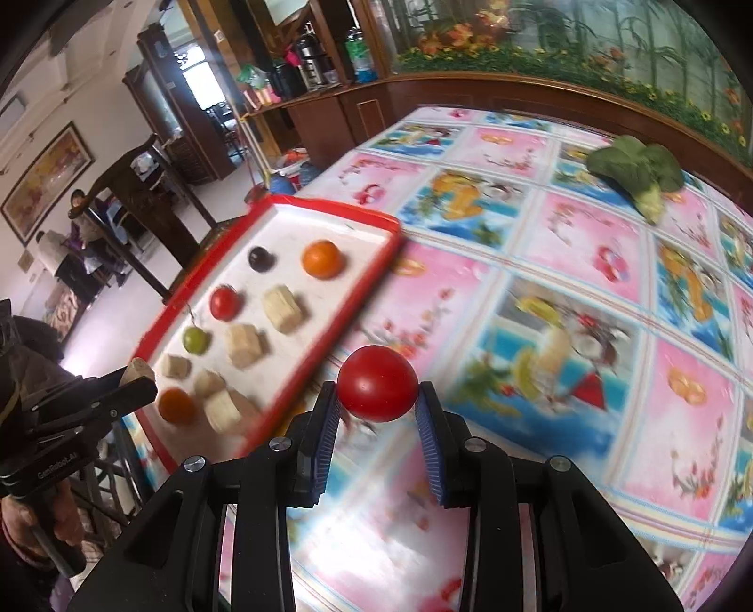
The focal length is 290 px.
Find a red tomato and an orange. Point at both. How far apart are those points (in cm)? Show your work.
Red tomato: pixel (377, 383), depth ≈ 10.6 cm
Orange: pixel (323, 260), depth ≈ 24.5 cm
Offset across the image ≈ 8.5 cm
Depth offset = 24.5 − 10.6 = 13.9 cm
Total distance = √(offset across the image² + depth offset²) = √(8.5² + 13.9²) = 16.3 cm
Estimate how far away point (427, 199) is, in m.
0.306
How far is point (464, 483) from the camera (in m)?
0.068
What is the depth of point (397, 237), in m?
0.247
